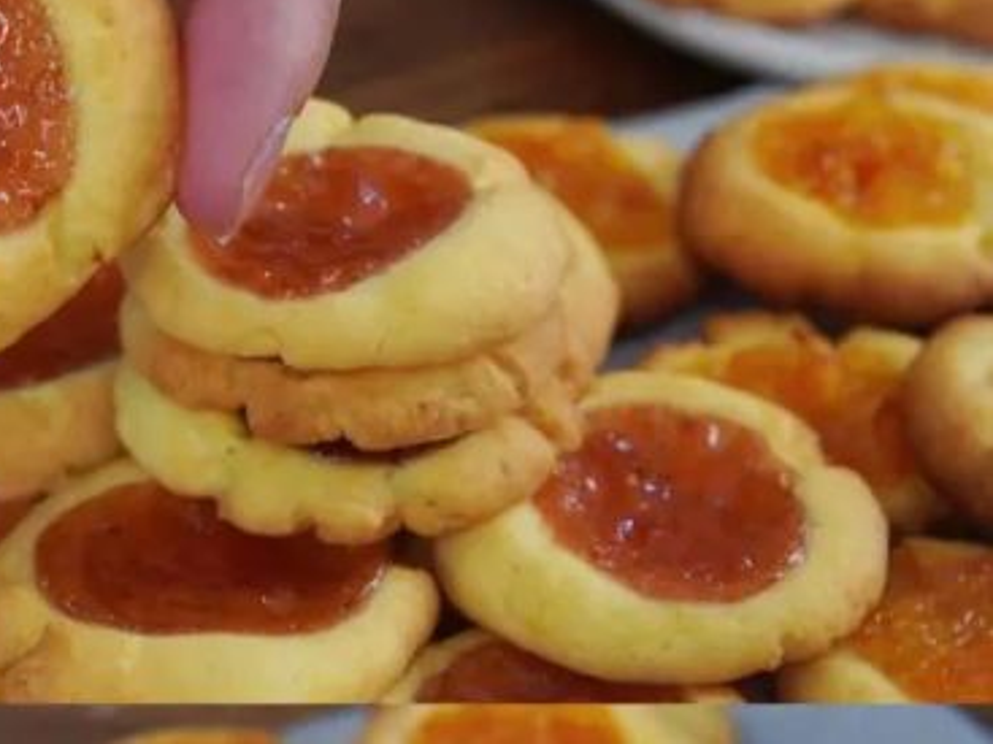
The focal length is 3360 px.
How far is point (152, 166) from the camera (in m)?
0.346
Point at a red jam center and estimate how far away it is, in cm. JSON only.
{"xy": [196, 569], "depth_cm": 38.3}
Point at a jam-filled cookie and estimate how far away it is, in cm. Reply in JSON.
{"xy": [404, 393], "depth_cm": 37.1}
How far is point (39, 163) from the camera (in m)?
0.346
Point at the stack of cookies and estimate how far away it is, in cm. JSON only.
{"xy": [366, 336], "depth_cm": 36.8}
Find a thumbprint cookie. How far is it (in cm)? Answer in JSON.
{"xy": [188, 604], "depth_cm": 37.8}
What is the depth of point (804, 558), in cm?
38.4
